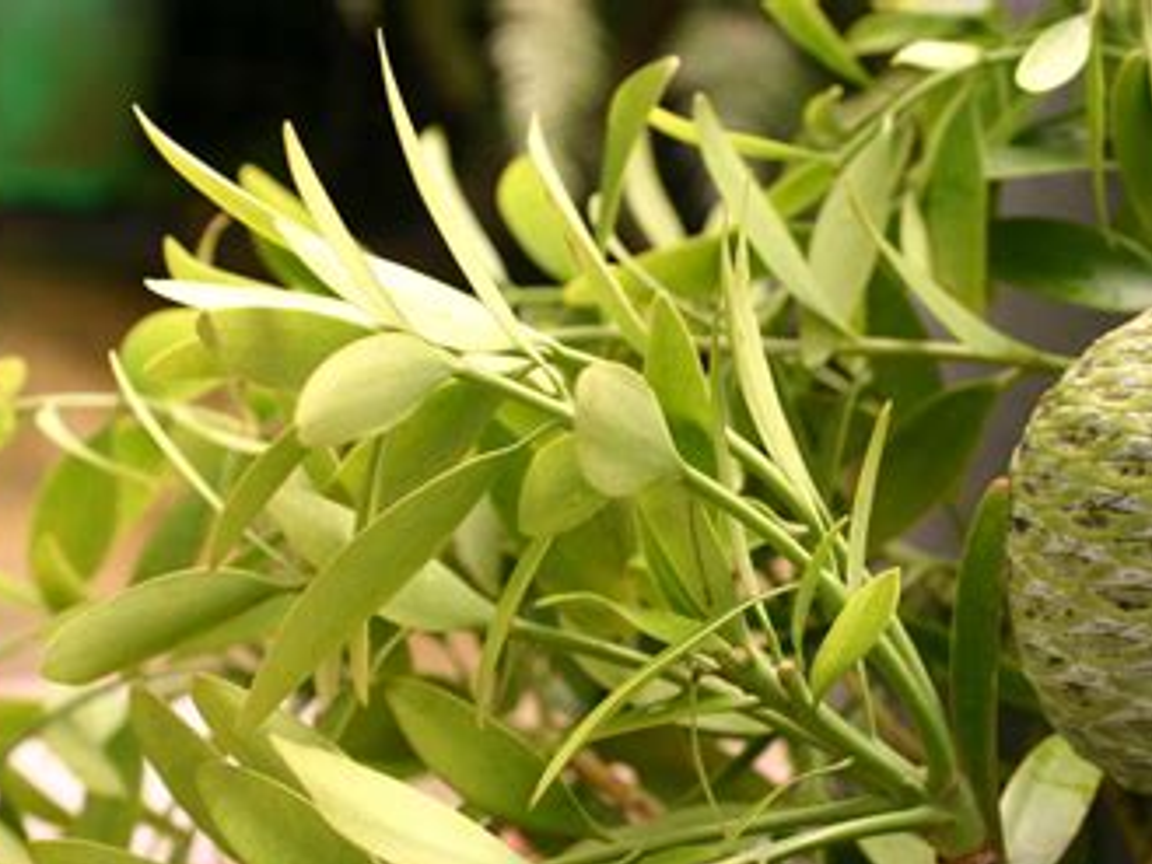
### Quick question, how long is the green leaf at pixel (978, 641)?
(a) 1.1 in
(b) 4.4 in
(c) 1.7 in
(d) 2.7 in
d

